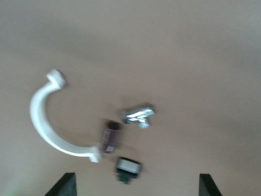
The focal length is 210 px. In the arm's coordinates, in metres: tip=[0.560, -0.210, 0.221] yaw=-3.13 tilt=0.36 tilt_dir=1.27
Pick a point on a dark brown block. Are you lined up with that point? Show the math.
Dark brown block: at (109, 136)
Going straight down, the gripper lands at: (159, 88)
Offset right in the image: about -0.092 m
Offset up in the image: about -0.094 m
Image right, in the arm's axes = (cos(yaw), sin(yaw)) = (cos(-3.13), sin(-3.13)) = (-1.000, -0.012)
Image up, in the arm's axes = (-sin(yaw), cos(yaw)) = (0.012, -1.000)
Move = offset right * image right + offset up * image up = -0.092 * (-1.000, -0.012) + (-0.094) * (0.012, -1.000) = (0.091, 0.095) m
Goal = tip + move = (0.560, -0.210) + (0.091, 0.095) = (0.651, -0.115) m
Distance to move = sqrt(0.091^2 + 0.095^2) = 0.132 m
Lined up (within 0.02 m)? 0.132 >= 0.02, so no
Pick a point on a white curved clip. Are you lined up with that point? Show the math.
White curved clip: at (40, 119)
Going straight down, the gripper lands at: (159, 88)
Offset right in the image: about -0.238 m
Offset up in the image: about -0.068 m
Image right, in the arm's axes = (cos(yaw), sin(yaw)) = (cos(-3.13), sin(-3.13)) = (-1.000, -0.012)
Image up, in the arm's axes = (-sin(yaw), cos(yaw)) = (0.012, -1.000)
Move = offset right * image right + offset up * image up = -0.238 * (-1.000, -0.012) + (-0.068) * (0.012, -1.000) = (0.237, 0.071) m
Goal = tip + move = (0.560, -0.210) + (0.237, 0.071) = (0.797, -0.139) m
Distance to move = sqrt(0.237^2 + 0.071^2) = 0.247 m
Lined up (within 0.02 m)? 0.247 >= 0.02, so no
